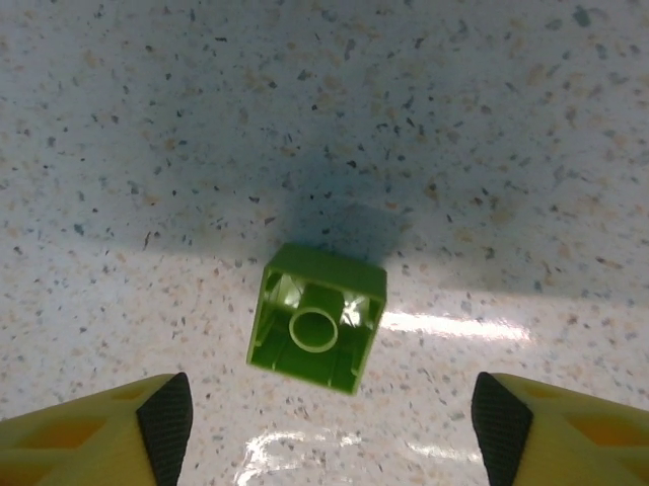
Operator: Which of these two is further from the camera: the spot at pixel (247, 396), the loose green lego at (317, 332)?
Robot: the spot at pixel (247, 396)
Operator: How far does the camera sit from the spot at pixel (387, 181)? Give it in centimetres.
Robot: approximately 11.1 cm
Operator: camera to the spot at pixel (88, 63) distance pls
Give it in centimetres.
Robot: approximately 11.3 cm
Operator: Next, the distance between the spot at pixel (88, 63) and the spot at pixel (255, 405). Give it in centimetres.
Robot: approximately 12.3 cm
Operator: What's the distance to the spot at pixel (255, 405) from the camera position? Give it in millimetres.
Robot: approximately 145 mm
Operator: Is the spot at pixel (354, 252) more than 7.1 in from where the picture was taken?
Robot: no
